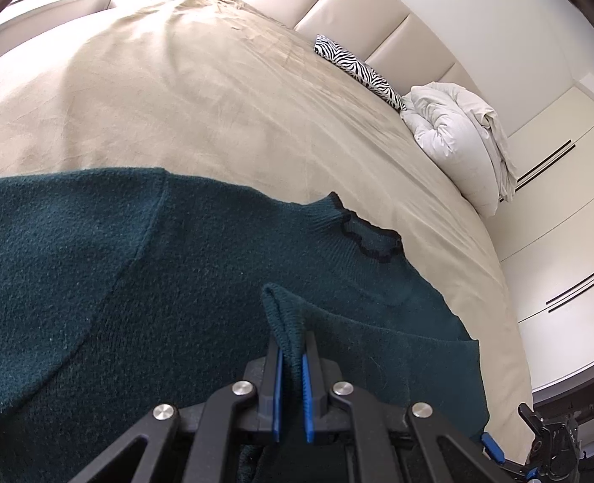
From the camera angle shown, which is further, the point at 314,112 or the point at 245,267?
the point at 314,112

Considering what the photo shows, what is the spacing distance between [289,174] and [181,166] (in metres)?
0.10

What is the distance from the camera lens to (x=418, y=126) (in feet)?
3.37

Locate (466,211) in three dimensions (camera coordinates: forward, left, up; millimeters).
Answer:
(853, -655, 134)

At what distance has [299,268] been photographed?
6.90 inches

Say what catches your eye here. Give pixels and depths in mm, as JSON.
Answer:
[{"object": "beige bed", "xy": [205, 105], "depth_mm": 227}, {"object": "teal sweater", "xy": [78, 283], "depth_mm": 82}]

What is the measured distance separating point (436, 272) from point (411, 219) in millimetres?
91

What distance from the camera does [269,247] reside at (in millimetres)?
167

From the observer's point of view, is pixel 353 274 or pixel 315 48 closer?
pixel 353 274

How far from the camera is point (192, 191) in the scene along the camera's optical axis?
0.15 meters

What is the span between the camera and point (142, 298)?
100mm

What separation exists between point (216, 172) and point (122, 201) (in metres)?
0.08

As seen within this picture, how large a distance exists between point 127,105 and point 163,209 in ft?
0.43

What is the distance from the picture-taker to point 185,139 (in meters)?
0.18

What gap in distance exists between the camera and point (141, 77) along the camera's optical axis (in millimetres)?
194

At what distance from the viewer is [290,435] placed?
9.3cm

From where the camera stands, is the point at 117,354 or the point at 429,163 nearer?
the point at 117,354

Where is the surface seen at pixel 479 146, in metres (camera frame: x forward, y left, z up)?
(0.862, -0.782, 0.435)
